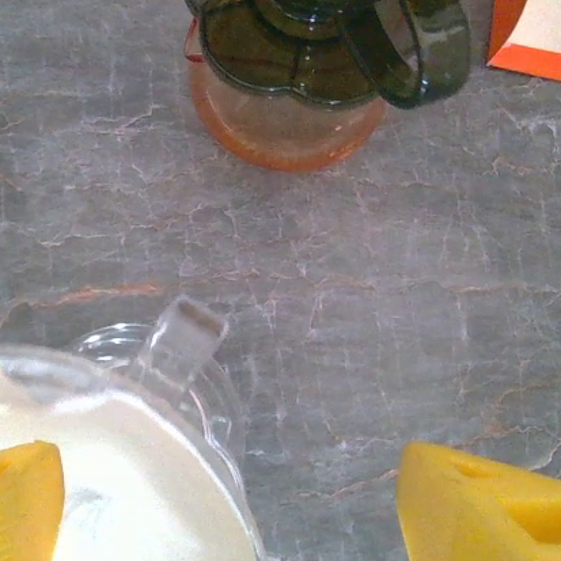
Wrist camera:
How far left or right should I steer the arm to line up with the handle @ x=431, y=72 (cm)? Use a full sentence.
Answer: The sideways correction needed to align the end effector with the handle @ x=431, y=72 is 4.8 centimeters right.
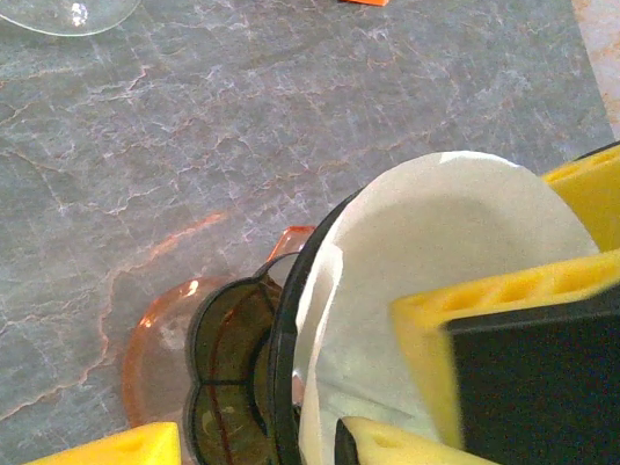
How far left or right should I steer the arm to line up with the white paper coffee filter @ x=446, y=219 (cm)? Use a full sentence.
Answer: The sideways correction needed to align the end effector with the white paper coffee filter @ x=446, y=219 is 4.9 centimeters right.
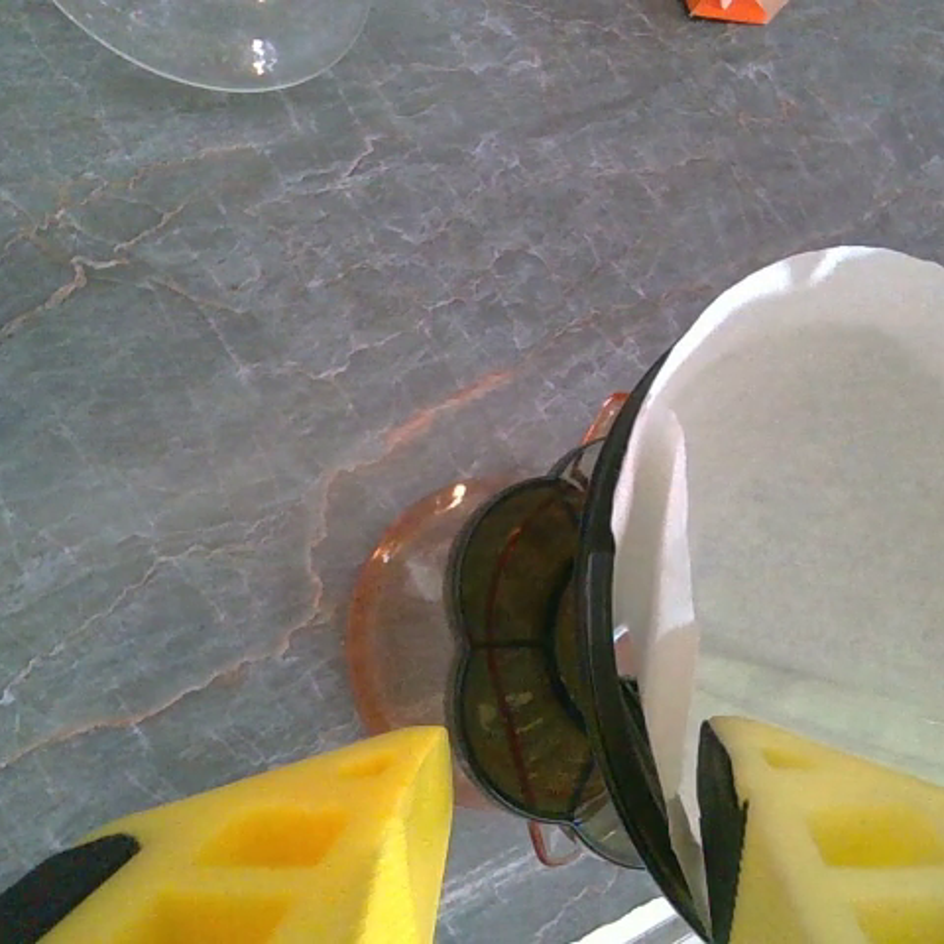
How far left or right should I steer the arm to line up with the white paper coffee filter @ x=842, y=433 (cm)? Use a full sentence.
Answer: The sideways correction needed to align the end effector with the white paper coffee filter @ x=842, y=433 is 4.9 centimeters right.
